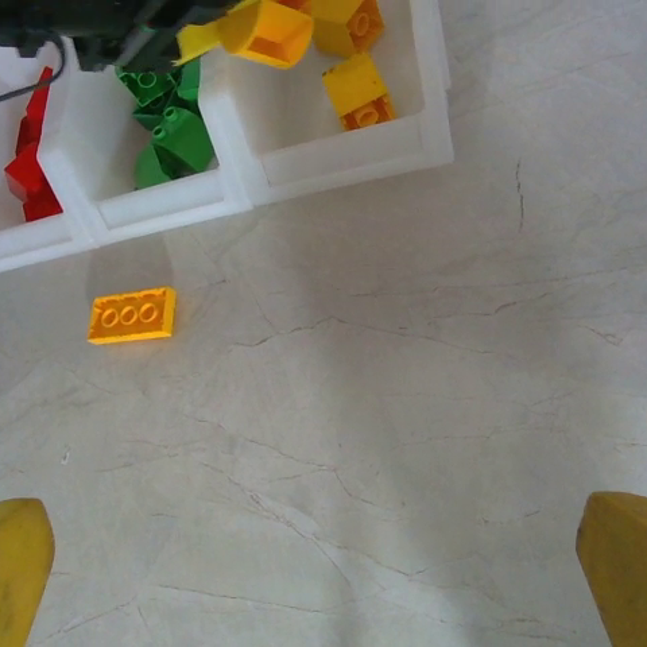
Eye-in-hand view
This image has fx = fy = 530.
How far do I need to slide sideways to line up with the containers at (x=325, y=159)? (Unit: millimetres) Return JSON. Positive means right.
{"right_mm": 9}
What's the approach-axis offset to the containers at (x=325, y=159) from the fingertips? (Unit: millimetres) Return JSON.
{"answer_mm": 240}
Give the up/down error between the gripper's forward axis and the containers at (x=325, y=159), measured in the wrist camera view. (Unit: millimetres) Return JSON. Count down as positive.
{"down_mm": -25}
